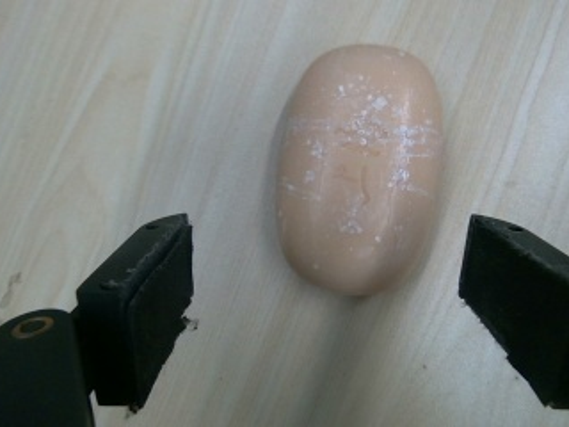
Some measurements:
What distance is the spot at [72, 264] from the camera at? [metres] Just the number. 0.177
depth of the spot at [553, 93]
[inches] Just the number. 5.7
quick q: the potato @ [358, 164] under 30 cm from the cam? yes
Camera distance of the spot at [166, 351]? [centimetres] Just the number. 8.1
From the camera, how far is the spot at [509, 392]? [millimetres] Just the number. 144
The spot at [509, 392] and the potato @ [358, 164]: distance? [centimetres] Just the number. 10.5
